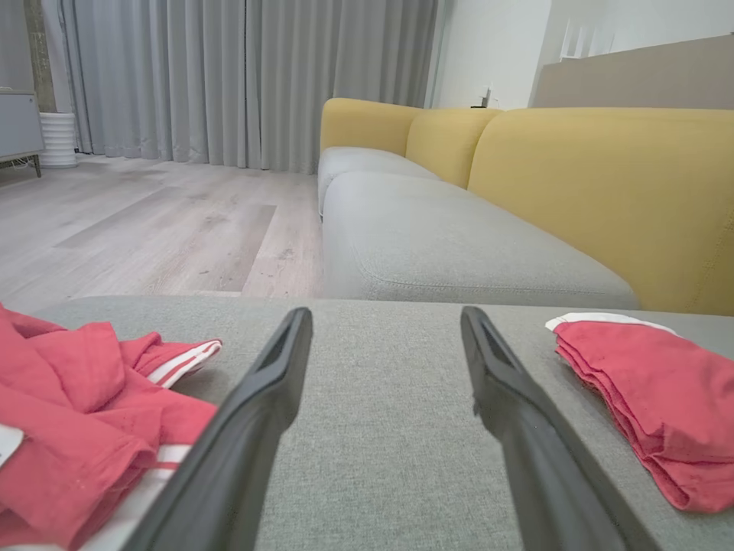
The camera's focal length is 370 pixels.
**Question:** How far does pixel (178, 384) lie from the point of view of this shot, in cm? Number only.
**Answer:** 26.0

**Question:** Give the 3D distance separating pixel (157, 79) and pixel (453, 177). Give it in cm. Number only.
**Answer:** 278.4

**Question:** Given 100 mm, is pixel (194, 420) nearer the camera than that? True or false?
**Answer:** False.

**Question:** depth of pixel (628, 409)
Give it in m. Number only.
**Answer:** 0.237

